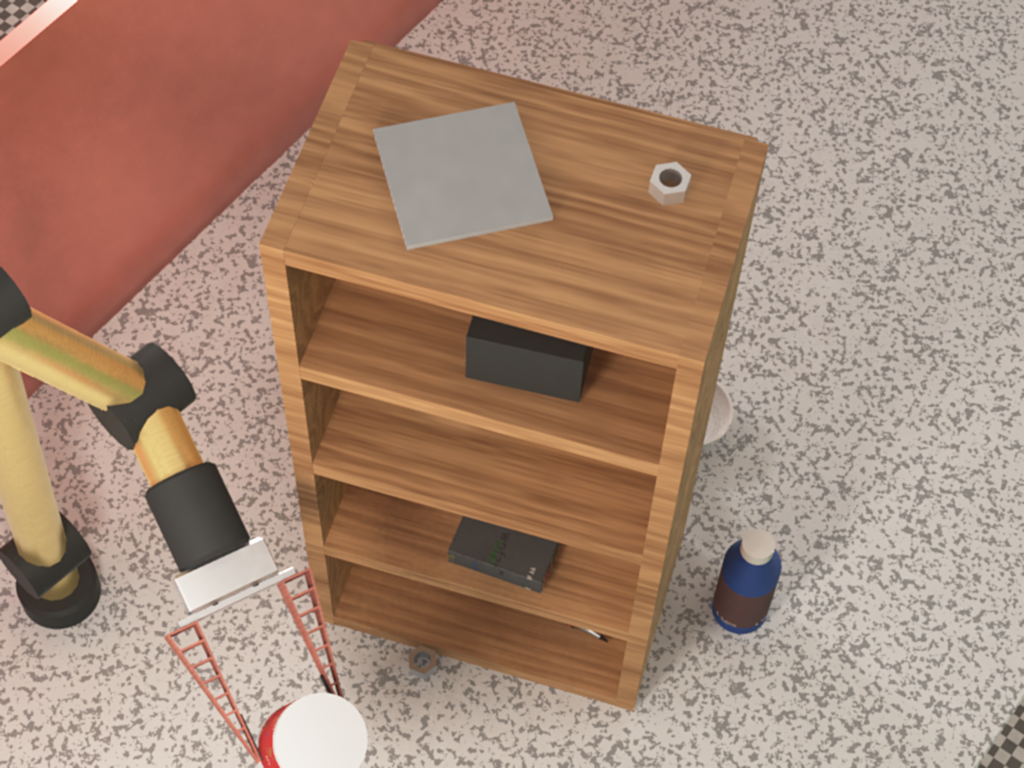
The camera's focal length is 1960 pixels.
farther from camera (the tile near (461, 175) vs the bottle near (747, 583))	The bottle.
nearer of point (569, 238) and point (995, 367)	Point (569, 238).
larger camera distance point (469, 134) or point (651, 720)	Point (651, 720).
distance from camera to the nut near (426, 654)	1.86 m.
